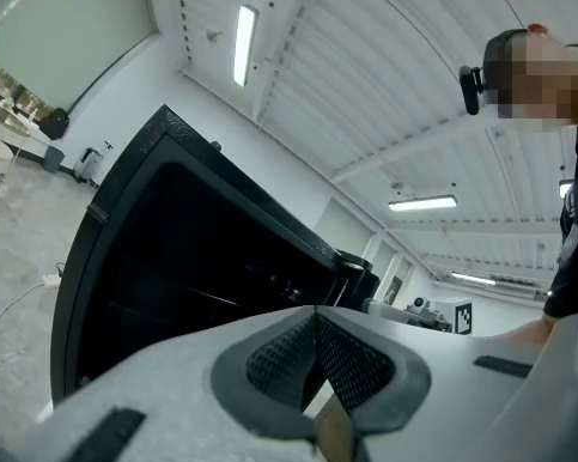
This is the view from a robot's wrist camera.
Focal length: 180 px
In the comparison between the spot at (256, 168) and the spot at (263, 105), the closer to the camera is the spot at (263, 105).
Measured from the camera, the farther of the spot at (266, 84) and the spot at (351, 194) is the spot at (351, 194).
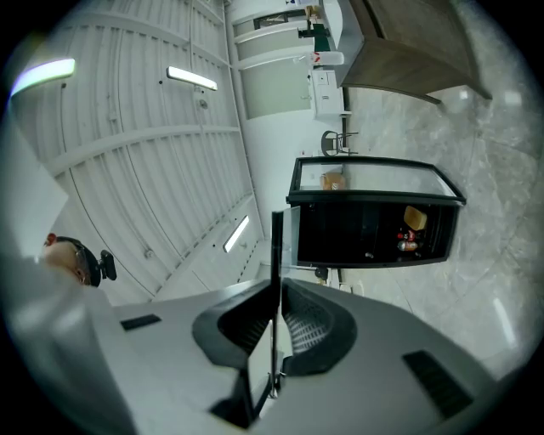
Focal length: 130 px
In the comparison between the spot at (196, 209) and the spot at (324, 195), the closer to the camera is the spot at (324, 195).
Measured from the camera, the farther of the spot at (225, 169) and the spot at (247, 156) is the spot at (247, 156).
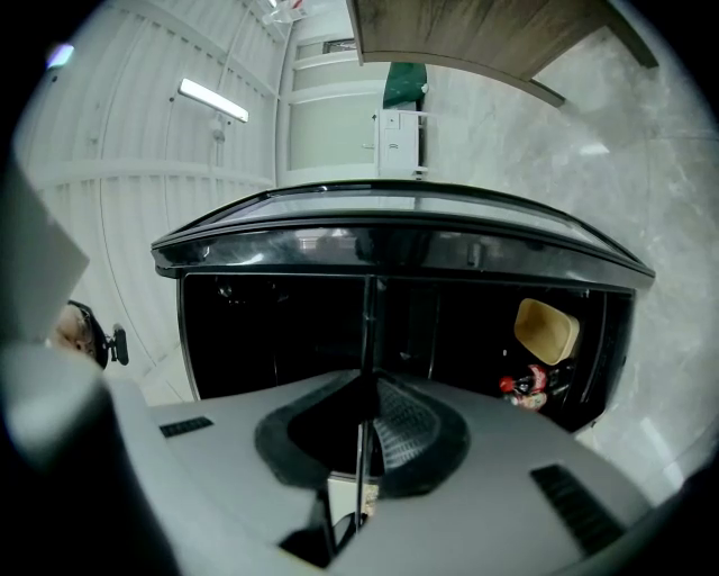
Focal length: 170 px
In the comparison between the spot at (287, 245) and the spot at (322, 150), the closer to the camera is the spot at (287, 245).
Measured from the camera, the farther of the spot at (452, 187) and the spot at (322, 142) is the spot at (322, 142).
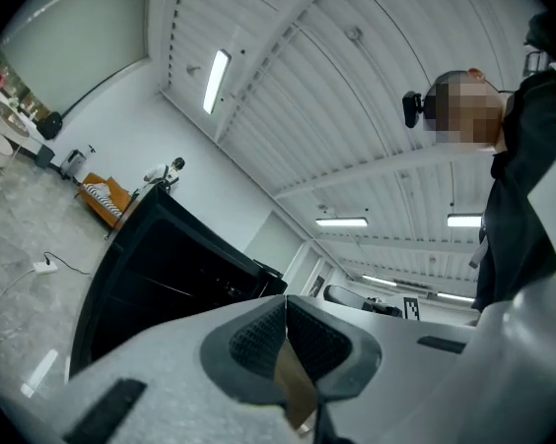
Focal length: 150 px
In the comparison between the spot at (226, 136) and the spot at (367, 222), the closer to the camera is the spot at (367, 222).
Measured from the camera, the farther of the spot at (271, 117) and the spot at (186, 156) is the spot at (186, 156).
